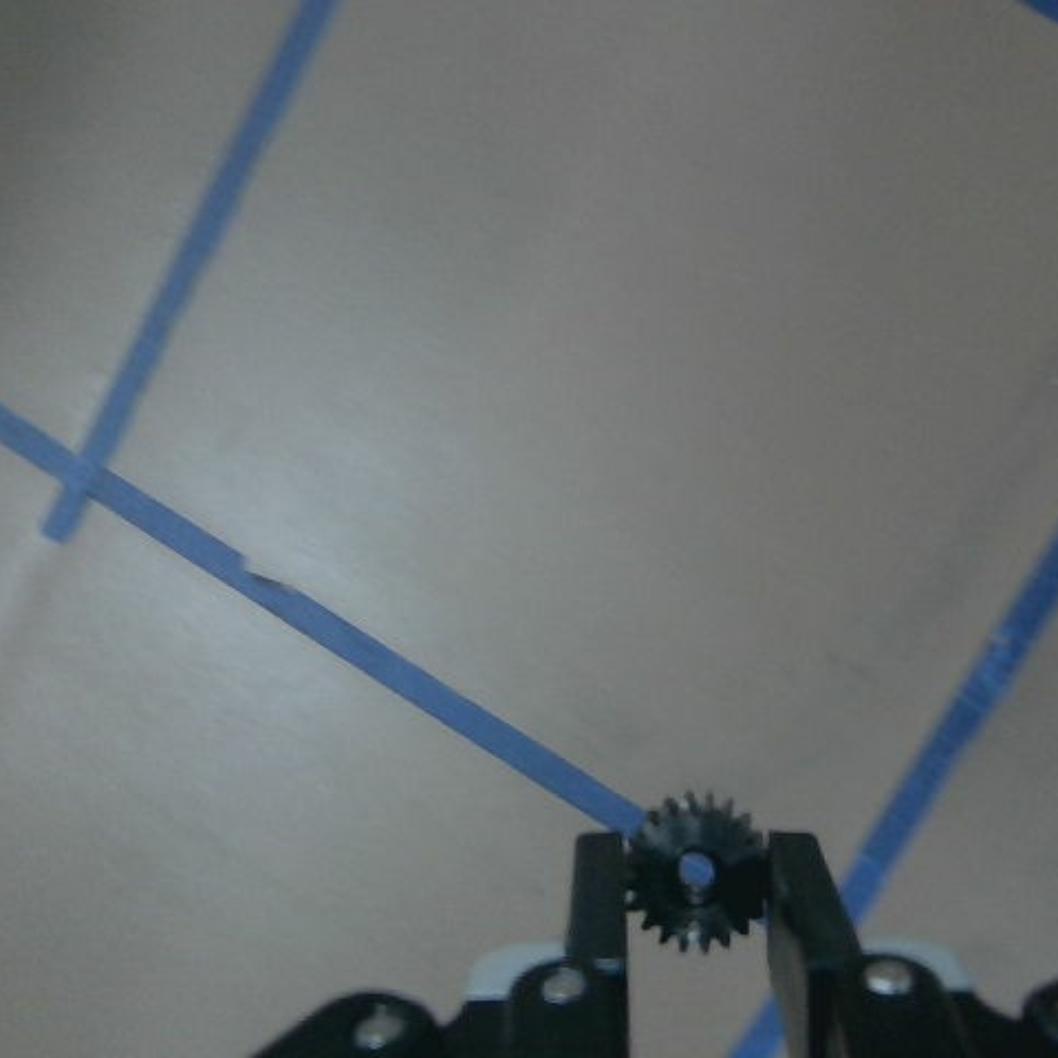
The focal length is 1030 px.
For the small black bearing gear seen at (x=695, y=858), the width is 1.9 centimeters.
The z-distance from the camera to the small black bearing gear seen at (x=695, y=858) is 15.0 centimeters.
